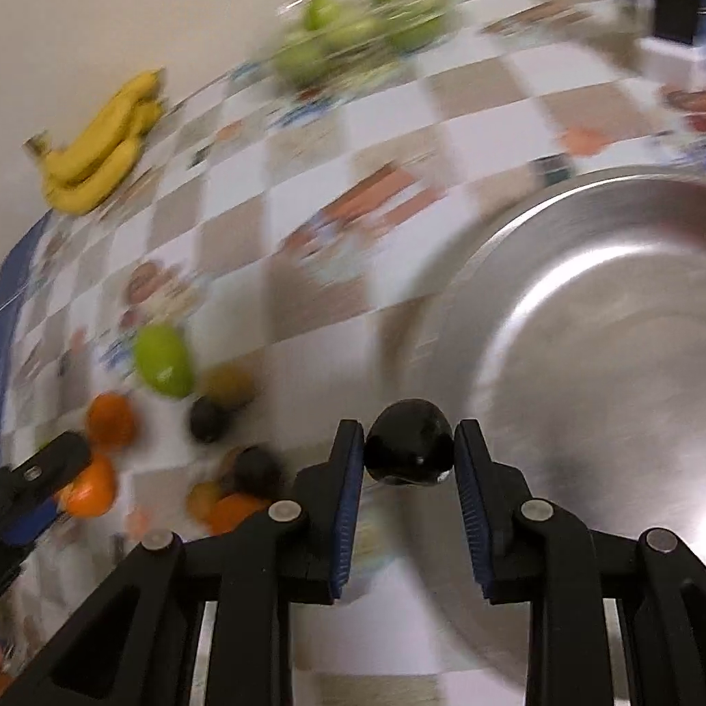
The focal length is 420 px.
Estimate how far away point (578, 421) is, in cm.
16.5
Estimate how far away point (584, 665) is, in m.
0.039
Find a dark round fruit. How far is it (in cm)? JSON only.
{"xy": [407, 448], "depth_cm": 11.6}
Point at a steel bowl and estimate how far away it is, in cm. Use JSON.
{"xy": [643, 340], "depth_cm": 16.7}
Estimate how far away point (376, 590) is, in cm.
16.2
